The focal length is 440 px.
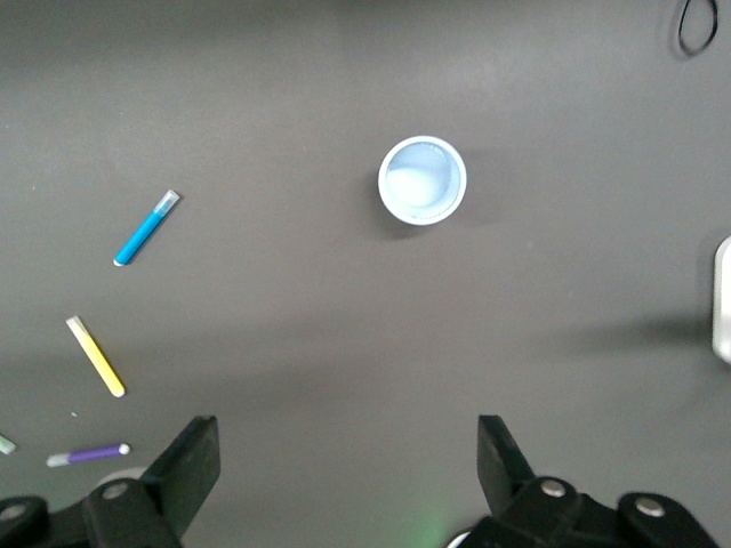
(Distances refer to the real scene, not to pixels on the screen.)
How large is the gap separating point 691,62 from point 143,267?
729mm

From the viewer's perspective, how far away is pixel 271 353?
628 mm

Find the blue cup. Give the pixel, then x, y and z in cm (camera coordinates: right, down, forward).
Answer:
(420, 179), at (6.3, -11.6, 53.4)

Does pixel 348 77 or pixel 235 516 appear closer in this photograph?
pixel 348 77

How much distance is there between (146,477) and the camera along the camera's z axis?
11.7 centimetres

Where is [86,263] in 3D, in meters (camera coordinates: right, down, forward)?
(-0.397, -0.018, 0.616)

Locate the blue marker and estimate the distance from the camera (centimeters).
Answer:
(147, 231), 59.2 centimeters

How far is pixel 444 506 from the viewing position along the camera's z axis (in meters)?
0.670

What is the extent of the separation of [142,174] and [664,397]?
0.767m

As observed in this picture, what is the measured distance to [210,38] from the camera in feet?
1.746

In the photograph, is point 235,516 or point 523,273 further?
point 235,516

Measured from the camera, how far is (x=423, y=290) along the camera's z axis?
58.9cm

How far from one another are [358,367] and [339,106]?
34.7 centimetres

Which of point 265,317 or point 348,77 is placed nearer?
point 348,77

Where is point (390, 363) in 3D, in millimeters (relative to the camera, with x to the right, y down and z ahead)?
(30, 123, 619)

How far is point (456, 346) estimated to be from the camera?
23.82 inches

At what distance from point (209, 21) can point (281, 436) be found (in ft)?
1.862

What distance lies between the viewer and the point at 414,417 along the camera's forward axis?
25.03 inches

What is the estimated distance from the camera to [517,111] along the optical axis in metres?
0.527
